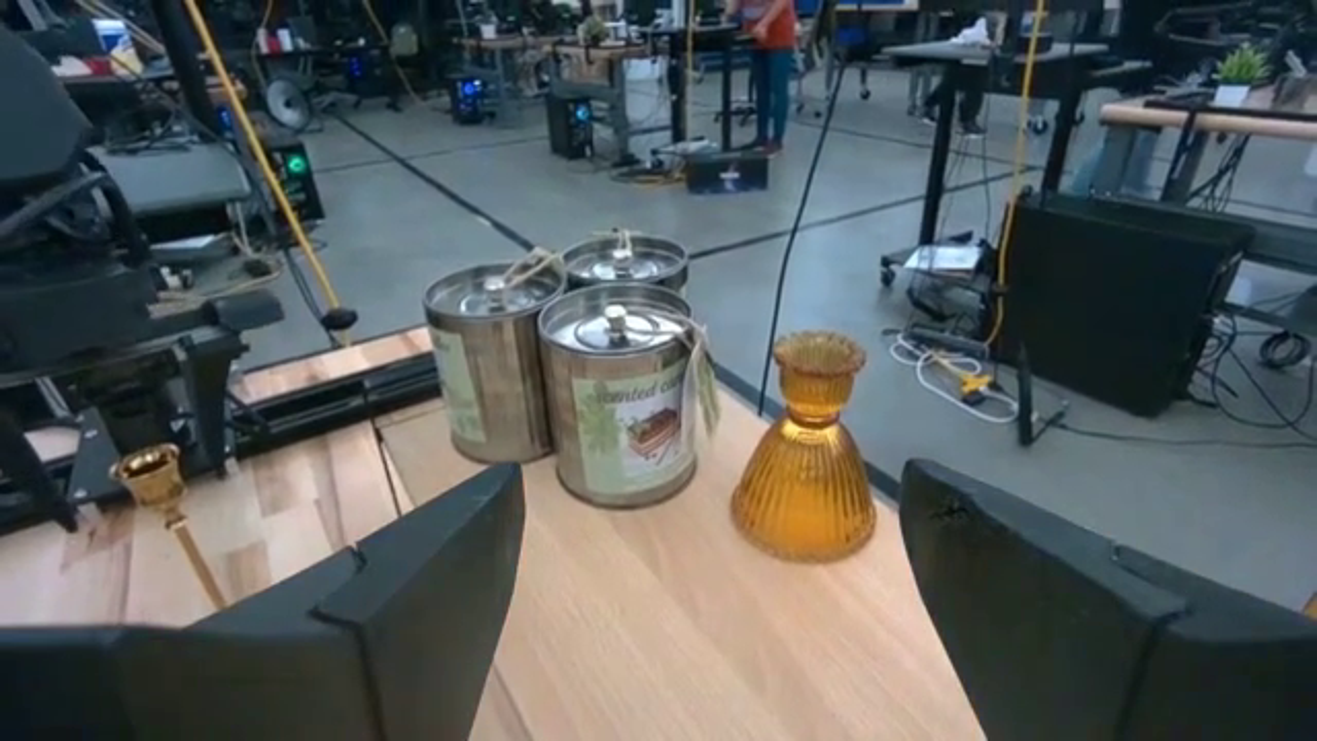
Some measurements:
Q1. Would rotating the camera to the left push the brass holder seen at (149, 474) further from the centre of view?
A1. no

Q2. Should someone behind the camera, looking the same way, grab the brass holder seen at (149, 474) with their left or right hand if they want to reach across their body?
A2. right

